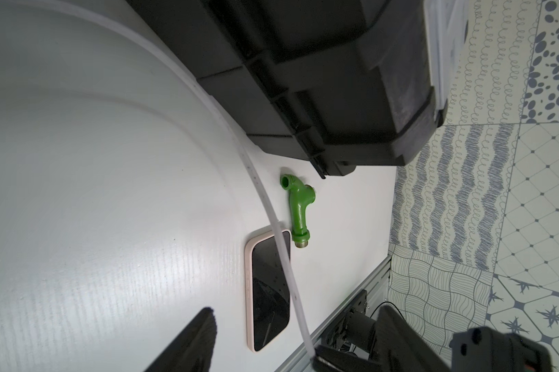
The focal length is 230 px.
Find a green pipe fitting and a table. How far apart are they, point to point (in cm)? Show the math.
Green pipe fitting: at (299, 205), depth ≈ 31.8 cm
Table: at (97, 202), depth ≈ 16.5 cm
Gap in the image plane ≈ 14.7 cm
Depth gap = 31.8 - 16.5 = 15.3 cm
Distance = √(gap in the image plane² + depth gap²) = √(14.7² + 15.3²) = 21.2 cm
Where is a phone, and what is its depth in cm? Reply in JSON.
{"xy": [267, 290], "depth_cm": 30.5}
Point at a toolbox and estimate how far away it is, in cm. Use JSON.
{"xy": [327, 78], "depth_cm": 12.7}
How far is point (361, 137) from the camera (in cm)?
16.6
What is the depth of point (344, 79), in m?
0.130
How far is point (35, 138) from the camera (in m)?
0.140
